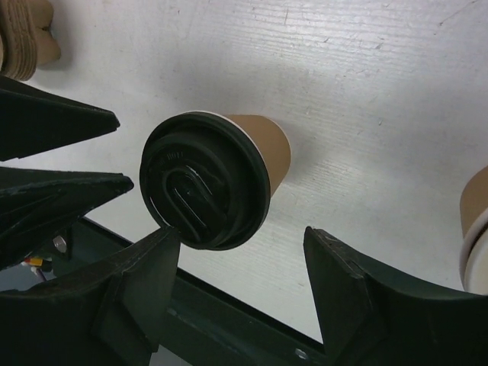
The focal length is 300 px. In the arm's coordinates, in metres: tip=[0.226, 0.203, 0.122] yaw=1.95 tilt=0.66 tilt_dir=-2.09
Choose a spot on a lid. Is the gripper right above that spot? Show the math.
Lid: pixel (203, 183)
Spot straight below the gripper: (251, 205)
Error right in the image: about -0.026 m
Error up in the image: about 0.009 m
Image right, in the arm's axes = (cos(yaw), sin(yaw)) = (cos(1.95), sin(1.95)) = (-0.370, 0.929)
Image up, in the arm's axes = (-sin(yaw), cos(yaw)) = (-0.929, -0.370)
Move = error right * image right + error up * image up = -0.026 * (-0.370, 0.929) + 0.009 * (-0.929, -0.370) = (0.001, -0.027) m
New position = tip + move = (0.226, 0.203) + (0.001, -0.027) = (0.227, 0.176) m
Length of the move = sqrt(0.001^2 + (-0.027)^2) = 0.027 m
Lined up (within 0.02 m)? 0.027 >= 0.02, so no
